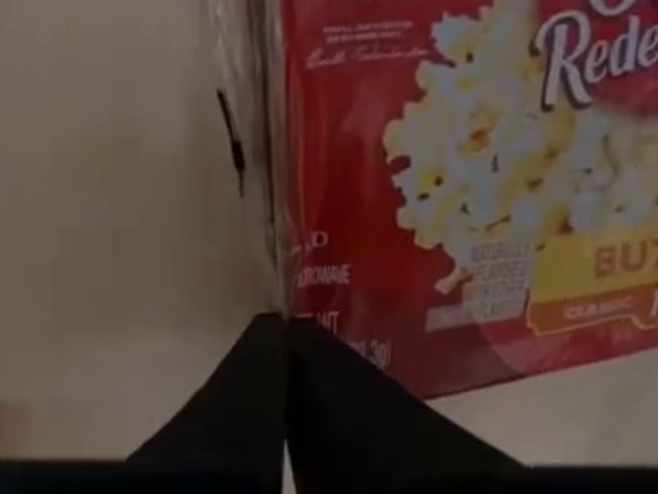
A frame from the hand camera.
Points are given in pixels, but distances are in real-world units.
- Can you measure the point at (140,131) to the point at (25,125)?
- about 1.7 centimetres
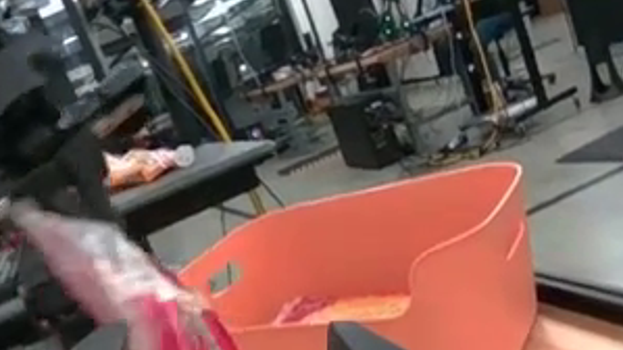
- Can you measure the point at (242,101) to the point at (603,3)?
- about 242.3 centimetres
